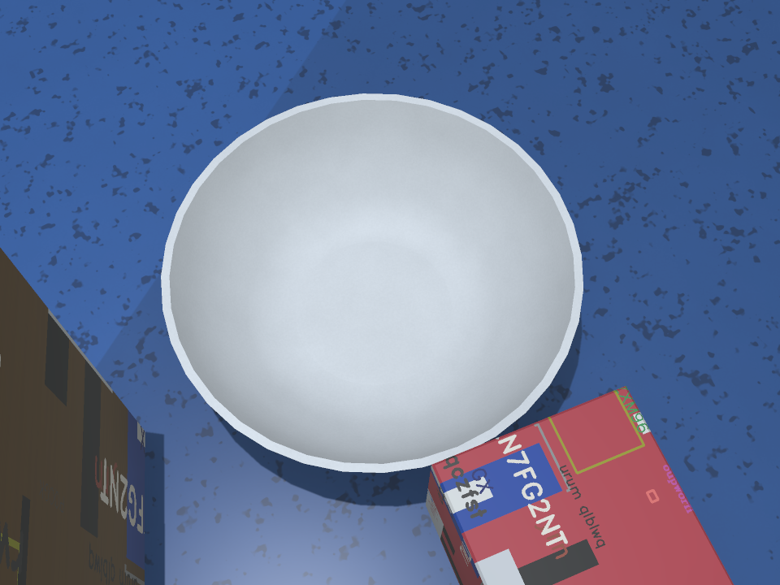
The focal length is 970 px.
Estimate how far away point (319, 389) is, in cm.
36.8
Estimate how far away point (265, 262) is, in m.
0.386
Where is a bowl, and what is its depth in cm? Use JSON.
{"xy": [372, 283], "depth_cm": 38.8}
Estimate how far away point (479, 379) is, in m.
0.361
